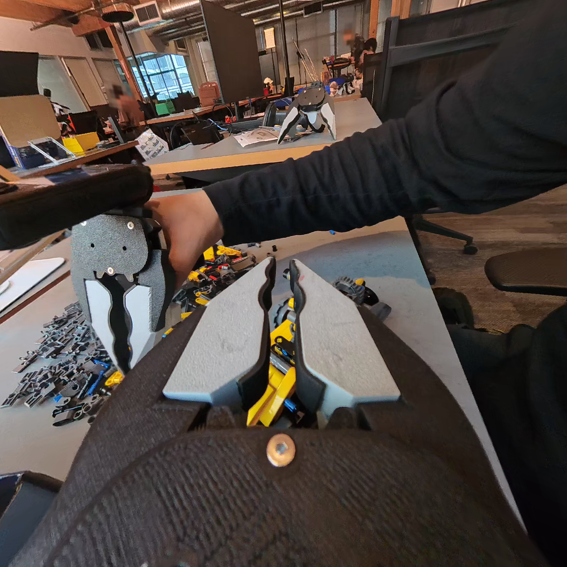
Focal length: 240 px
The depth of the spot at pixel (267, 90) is 4883 millimeters.
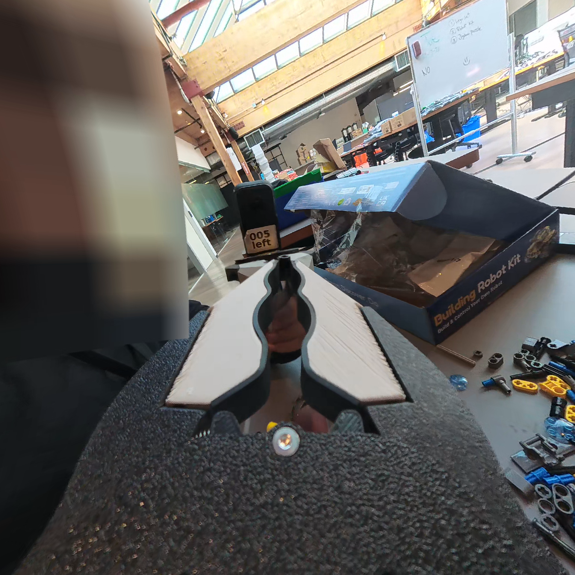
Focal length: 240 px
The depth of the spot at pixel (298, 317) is 113 millimeters.
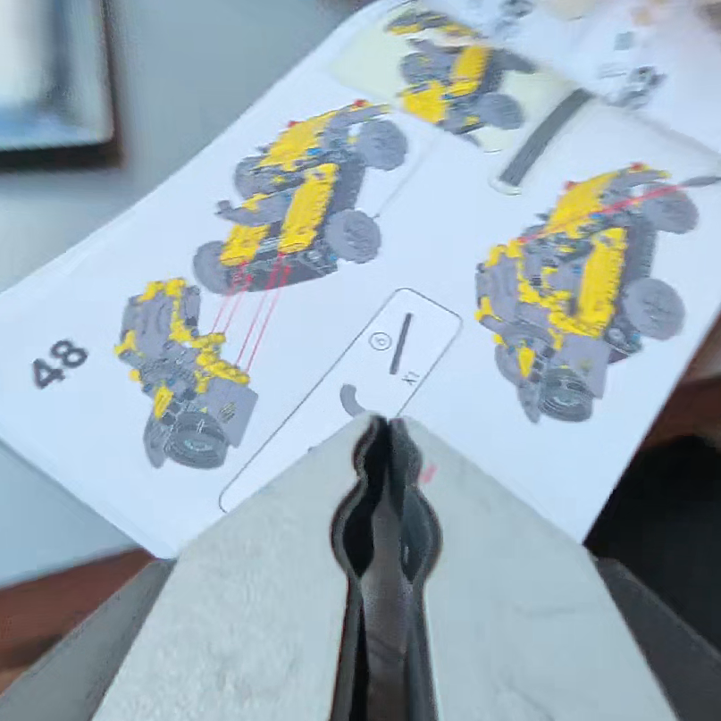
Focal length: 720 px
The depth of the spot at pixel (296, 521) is 100 millimeters.
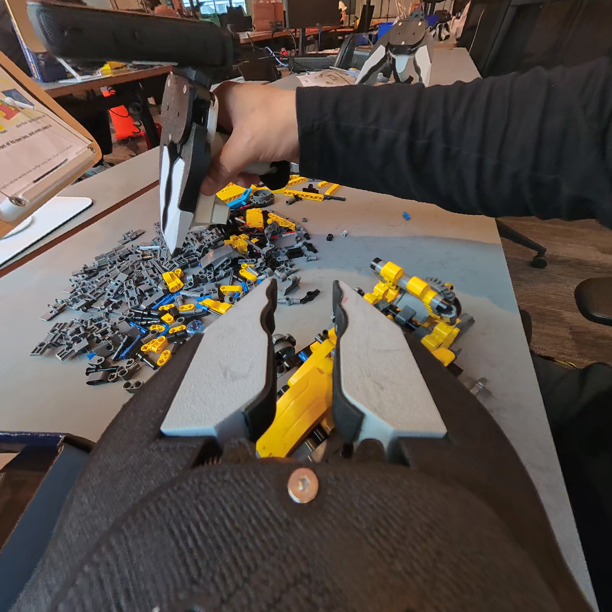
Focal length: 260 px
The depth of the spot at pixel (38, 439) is 133 millimeters.
